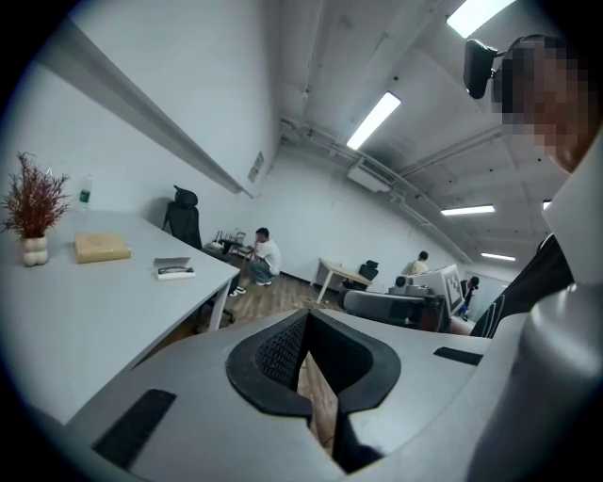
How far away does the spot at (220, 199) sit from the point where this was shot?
2.02 m
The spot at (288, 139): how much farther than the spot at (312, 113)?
0.86 m
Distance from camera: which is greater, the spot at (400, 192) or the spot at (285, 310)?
the spot at (400, 192)
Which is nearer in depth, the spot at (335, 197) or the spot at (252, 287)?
the spot at (252, 287)
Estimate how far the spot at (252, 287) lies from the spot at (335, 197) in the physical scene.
2.71 m
